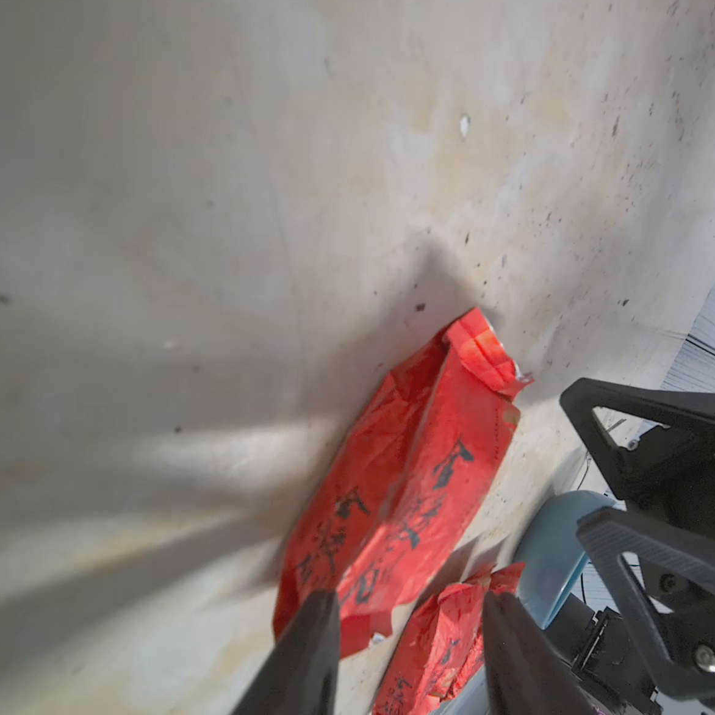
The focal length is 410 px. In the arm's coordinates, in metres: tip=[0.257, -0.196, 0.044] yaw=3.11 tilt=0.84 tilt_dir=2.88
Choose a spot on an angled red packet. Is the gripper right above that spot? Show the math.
Angled red packet: at (396, 503)
Where the gripper would land: (382, 585)
Error right in the picture ≈ 0.007 m
Error up in the picture ≈ 0.020 m
Picture right, in the arm's axes = (cos(yaw), sin(yaw)) = (cos(3.11), sin(3.11)) = (-1.000, 0.032)
Picture up, in the arm's axes = (-sin(yaw), cos(yaw)) = (-0.032, -1.000)
Move = error right × picture right + error up × picture up = 0.007 × (-1.000, 0.032) + 0.020 × (-0.032, -1.000) = (-0.008, -0.020) m
Goal = tip + move = (0.257, -0.196) + (-0.008, -0.020) = (0.249, -0.216) m
Distance to move = √((-0.008)² + (-0.020)²) = 0.022 m
Lined up (within 0.02 m)? 0.022 ≥ 0.02, so no
